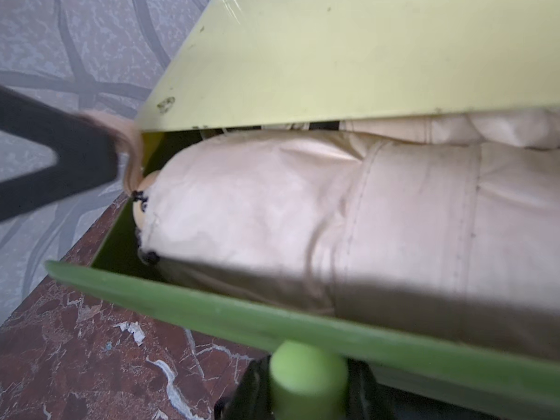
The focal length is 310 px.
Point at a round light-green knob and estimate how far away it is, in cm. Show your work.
Pixel: (307, 377)
Opposite edges: (269, 386), (346, 395)
Span in the image = √((346 - 269)² + (395 - 386)²) = 78 px
Real span ≈ 2.0 cm
Depth = focal length · real span / span in the image = 310 · 2.0 / 78 = 7.9 cm
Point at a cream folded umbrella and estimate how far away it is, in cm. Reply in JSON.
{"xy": [401, 227], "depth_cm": 8.1}
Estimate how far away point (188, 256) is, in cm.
10.1
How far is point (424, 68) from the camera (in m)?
0.090
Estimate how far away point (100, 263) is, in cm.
13.0
